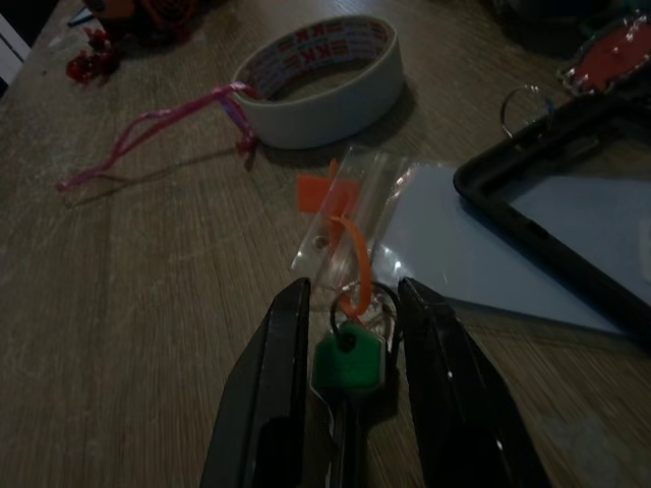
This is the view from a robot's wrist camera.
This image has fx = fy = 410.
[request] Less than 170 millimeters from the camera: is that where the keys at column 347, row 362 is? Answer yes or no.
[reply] yes
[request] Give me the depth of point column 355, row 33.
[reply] 221 millimeters
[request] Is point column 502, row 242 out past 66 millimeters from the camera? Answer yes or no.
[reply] yes
